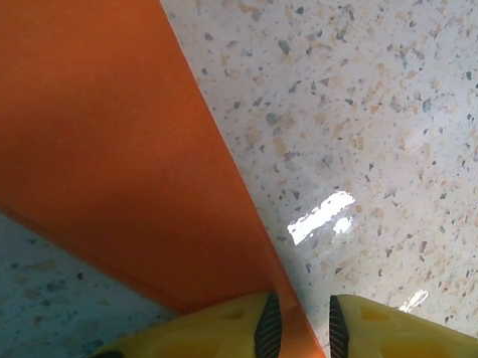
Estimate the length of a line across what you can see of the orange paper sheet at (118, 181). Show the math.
Physical size ≈ 3.8 cm
Opposite edges: (25, 224), (219, 135)
Apparent size = √((219 - 25)² + (224 - 135)²) = 213 px
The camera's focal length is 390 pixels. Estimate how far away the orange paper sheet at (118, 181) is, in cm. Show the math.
Depth = focal length · physical size / apparent size = 390 · 3.8 / 213 = 7.0 cm
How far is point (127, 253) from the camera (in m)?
0.077
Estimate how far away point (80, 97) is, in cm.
6.8
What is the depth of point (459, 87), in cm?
11.1
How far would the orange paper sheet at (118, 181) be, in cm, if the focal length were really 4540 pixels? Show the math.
Depth = focal length · physical size / apparent size = 4540 · 3.8 / 213 = 81.0 cm
